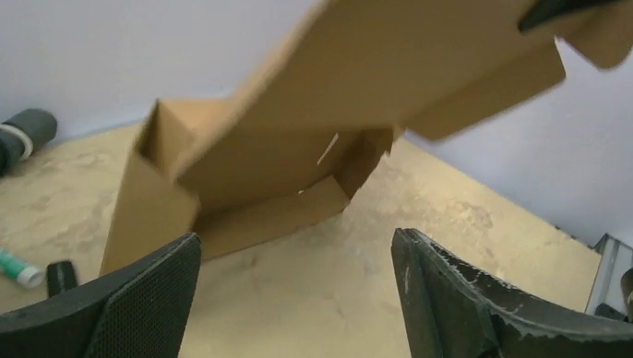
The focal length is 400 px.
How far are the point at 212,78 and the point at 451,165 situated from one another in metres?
0.533

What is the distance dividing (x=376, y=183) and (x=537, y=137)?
31.1 centimetres

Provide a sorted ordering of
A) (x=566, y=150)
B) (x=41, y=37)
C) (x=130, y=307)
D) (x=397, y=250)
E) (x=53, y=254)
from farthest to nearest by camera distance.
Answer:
(x=566, y=150), (x=41, y=37), (x=53, y=254), (x=397, y=250), (x=130, y=307)

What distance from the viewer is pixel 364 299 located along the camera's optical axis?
1.613ft

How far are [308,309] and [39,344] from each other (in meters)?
0.421

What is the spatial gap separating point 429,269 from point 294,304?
377 millimetres

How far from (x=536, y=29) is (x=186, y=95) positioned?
63.6 cm

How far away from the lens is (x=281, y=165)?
467 millimetres

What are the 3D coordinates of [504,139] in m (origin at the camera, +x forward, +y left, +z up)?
(0.757, -0.362, 0.076)

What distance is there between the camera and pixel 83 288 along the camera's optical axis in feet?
0.299

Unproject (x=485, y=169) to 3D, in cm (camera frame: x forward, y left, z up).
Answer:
(80.5, -34.5, 2.0)

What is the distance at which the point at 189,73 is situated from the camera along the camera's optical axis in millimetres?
757

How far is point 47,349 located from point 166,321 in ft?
0.170

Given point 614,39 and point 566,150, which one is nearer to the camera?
point 614,39

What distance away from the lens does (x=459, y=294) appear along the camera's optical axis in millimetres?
90

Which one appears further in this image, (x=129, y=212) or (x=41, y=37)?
(x=41, y=37)

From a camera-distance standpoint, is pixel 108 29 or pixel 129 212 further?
pixel 108 29

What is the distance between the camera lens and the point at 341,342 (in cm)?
43.9

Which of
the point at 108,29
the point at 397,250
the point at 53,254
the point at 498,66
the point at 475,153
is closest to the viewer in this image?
the point at 397,250

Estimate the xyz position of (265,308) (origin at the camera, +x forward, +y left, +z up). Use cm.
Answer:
(45.2, 5.8, -14.6)

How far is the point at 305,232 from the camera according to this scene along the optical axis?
1.838 feet

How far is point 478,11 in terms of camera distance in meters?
0.259

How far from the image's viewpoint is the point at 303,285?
0.489m
